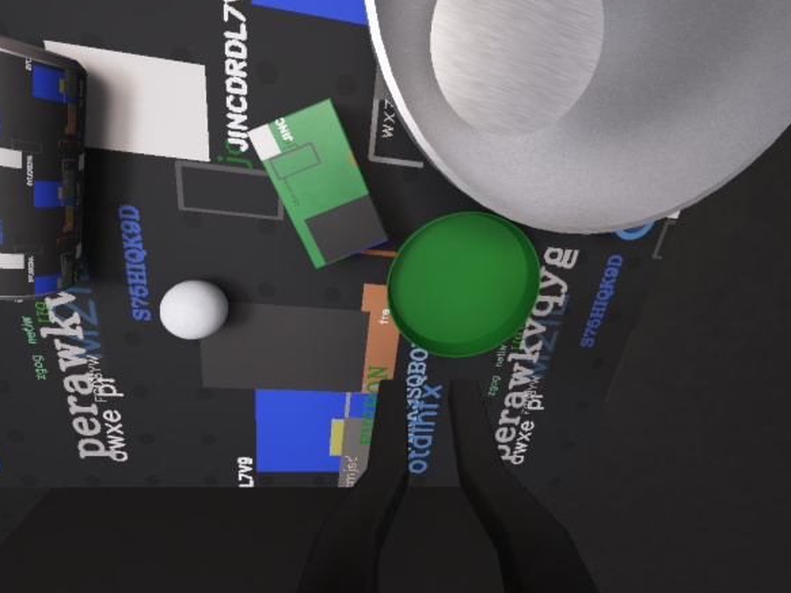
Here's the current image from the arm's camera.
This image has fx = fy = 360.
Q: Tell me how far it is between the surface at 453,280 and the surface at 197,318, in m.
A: 0.177
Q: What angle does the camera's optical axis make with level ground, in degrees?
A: 65
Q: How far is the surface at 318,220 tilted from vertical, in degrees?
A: 90
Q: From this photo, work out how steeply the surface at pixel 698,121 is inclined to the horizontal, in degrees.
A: 79
